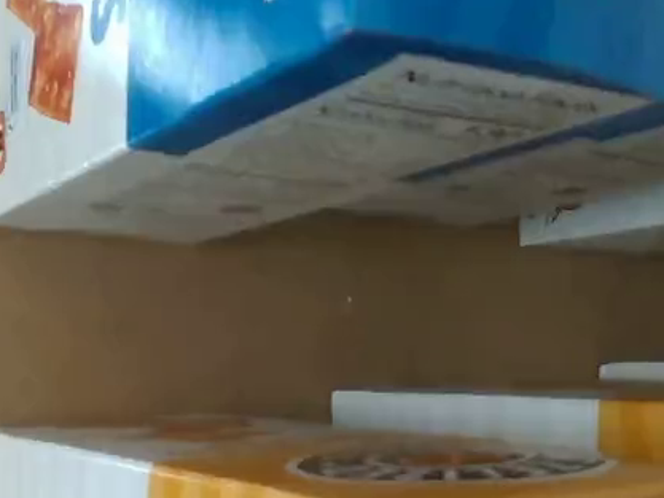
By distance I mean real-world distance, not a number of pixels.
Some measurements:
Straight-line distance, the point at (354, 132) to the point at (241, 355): 18.3 cm.
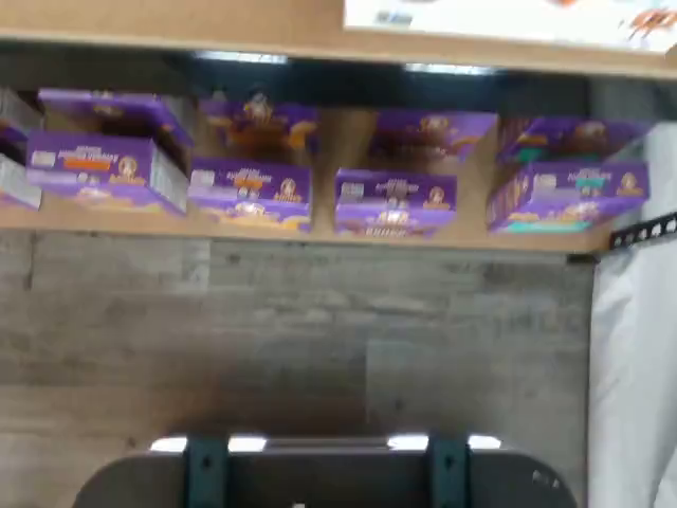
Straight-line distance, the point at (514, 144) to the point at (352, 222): 24.7 cm.
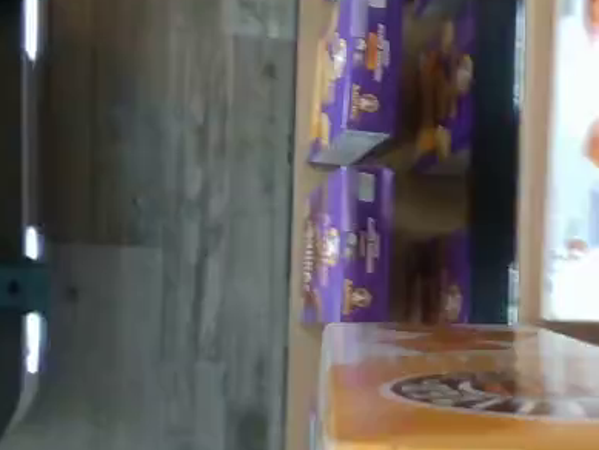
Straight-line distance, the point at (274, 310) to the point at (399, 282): 15.3 cm.
